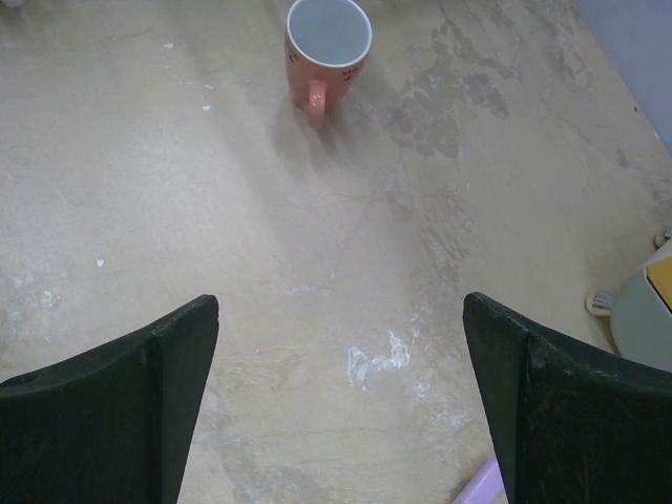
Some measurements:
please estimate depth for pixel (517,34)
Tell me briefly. Pixel (517,34) appears at a camera distance of 47.8 cm.
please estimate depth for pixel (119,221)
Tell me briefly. Pixel (119,221) appears at a camera distance of 33.9 cm.
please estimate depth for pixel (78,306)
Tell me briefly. Pixel (78,306) appears at a camera distance of 31.9 cm.
